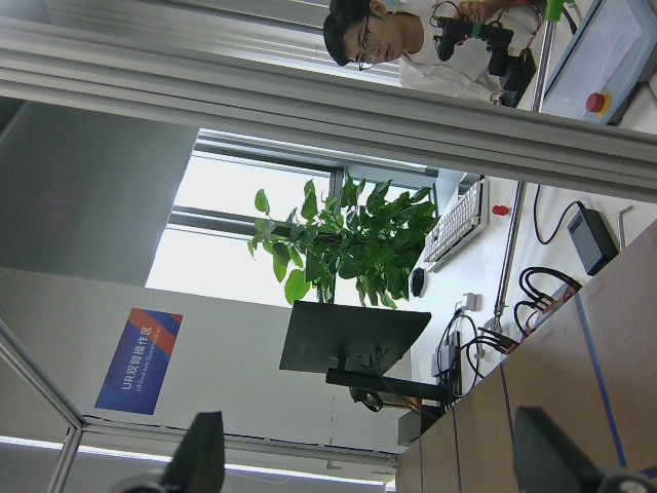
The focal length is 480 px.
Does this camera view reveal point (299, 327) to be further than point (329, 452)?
No

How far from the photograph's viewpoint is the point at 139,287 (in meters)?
2.912

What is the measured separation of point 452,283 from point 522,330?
555mm

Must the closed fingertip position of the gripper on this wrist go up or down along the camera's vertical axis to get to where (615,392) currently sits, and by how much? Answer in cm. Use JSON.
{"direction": "down", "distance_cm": 11.3}

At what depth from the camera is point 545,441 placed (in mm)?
124

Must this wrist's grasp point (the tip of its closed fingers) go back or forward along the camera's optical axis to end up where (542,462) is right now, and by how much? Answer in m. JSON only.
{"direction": "back", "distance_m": 0.035}

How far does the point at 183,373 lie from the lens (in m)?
2.625

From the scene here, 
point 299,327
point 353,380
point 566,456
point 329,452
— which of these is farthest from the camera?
point 329,452

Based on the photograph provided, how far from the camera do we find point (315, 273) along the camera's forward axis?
3180 millimetres

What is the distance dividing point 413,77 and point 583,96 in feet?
2.746

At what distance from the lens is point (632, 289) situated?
0.551 meters

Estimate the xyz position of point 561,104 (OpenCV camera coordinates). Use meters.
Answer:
(0.417, -0.258, 0.864)

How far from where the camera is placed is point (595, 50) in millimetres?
777

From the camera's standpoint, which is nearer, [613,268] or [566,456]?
[566,456]

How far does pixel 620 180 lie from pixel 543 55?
0.503m

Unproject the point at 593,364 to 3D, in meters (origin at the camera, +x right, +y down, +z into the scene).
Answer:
(0.332, 0.148, 0.601)

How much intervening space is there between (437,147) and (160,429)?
1231mm

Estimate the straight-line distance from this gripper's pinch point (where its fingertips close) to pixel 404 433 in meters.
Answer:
1.331

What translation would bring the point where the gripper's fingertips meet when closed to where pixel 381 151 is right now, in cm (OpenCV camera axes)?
(3.5, -14.6, 28.4)

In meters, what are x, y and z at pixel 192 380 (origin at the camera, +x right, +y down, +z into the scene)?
(-0.755, 0.732, 2.608)

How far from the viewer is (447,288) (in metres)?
1.425

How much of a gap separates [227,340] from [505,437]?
2.190 metres

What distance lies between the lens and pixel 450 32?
3.536ft

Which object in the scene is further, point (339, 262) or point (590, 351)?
point (339, 262)

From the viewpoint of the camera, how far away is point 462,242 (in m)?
1.312

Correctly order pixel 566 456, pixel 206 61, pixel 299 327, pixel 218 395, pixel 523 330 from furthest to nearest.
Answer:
pixel 218 395, pixel 299 327, pixel 523 330, pixel 206 61, pixel 566 456

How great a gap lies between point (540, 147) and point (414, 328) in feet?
2.492
